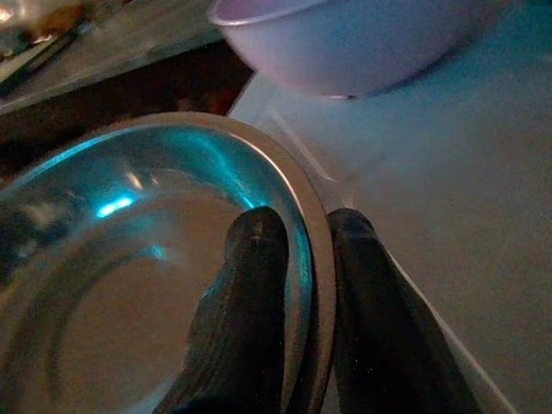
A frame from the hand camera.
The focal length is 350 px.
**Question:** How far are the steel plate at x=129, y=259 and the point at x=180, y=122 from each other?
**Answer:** About 6.5 cm, straight-line.

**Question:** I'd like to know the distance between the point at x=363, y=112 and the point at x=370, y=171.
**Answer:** Around 3.7 cm.

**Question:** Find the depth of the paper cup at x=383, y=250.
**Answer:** I can't answer that: there isn't a paper cup in the photo.

